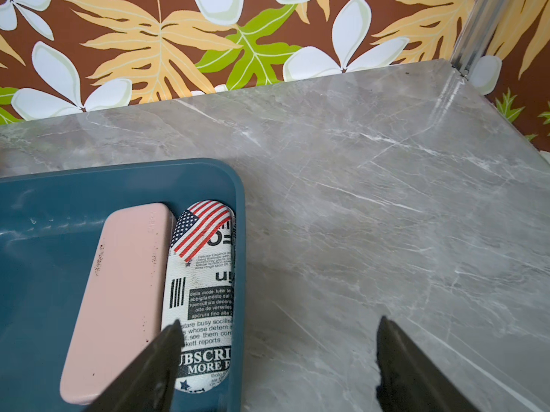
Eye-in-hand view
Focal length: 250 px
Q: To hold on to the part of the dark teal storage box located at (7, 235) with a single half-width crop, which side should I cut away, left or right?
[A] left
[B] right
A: B
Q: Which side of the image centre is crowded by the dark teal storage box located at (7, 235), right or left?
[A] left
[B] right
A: A
